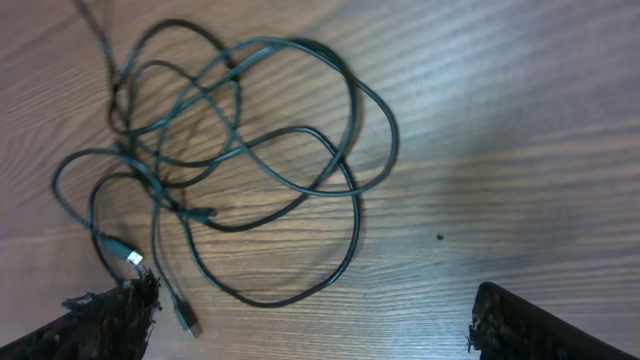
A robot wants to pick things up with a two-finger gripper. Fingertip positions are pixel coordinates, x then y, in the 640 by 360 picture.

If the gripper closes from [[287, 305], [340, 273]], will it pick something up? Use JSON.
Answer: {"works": false, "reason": "slips"}

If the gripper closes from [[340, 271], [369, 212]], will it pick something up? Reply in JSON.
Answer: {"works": false, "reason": "slips"}

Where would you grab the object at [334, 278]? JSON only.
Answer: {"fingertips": [[326, 244], [372, 262]]}

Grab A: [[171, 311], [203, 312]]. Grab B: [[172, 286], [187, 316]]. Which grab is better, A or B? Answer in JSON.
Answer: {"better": "A", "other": "finger_hits_object"}

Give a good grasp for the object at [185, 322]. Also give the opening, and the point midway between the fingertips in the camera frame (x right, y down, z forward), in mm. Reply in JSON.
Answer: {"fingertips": [[174, 320], [201, 307]], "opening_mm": 44, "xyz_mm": [-133, 139, 331]}

